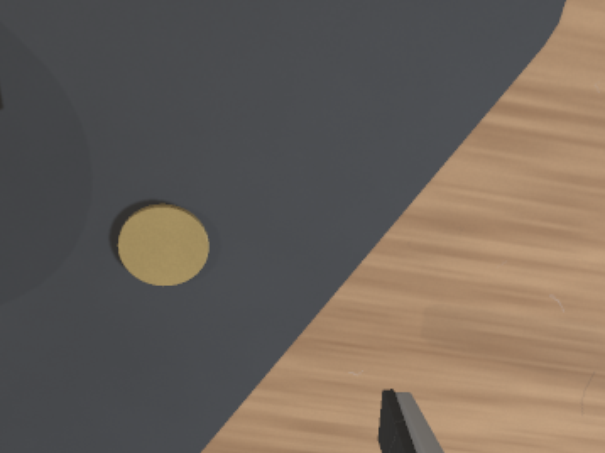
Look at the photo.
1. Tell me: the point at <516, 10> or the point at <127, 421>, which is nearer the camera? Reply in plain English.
Of the point at <516, 10> and the point at <127, 421>, the one in front from the camera's view is the point at <516, 10>.
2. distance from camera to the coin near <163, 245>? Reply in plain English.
From the lens, the coin near <163, 245> is about 155 mm away.
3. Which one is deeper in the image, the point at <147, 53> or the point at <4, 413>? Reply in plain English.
Comparing how far the point at <4, 413> and the point at <147, 53> are from the camera, the farther is the point at <4, 413>.
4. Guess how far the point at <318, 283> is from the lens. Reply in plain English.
The distance from the camera to the point at <318, 283> comes out to 168 mm.
